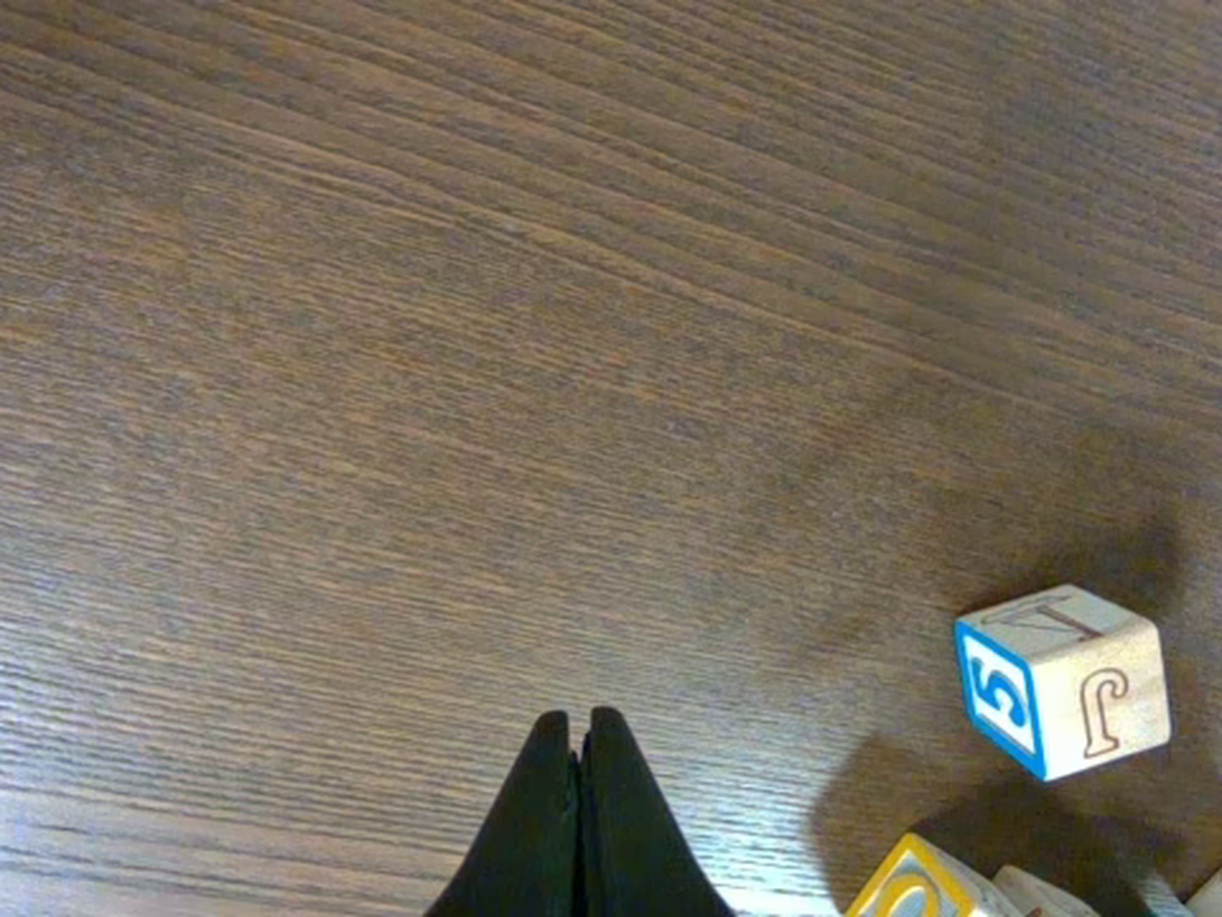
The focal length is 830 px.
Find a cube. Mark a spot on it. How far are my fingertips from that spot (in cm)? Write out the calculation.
Where the fingertips would meet: at (580, 753), depth ~ 9.5 cm
Cube: at (1057, 650), depth ~ 17.7 cm
Ahead = object depth - fingertip depth = 17.7 - 9.5 = 8.2 cm
Right of the fingertips ~ 10.2 cm
Down from the fingertips ~ 0.7 cm
Total distance = sqrt(ahead**2 + right**2 + down**2) = sqrt(8.2**2 + 10.2**2 + 0.7**2) = 13.1 cm
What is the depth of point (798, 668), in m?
0.202
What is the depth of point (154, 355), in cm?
17.2
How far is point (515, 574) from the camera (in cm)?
18.9
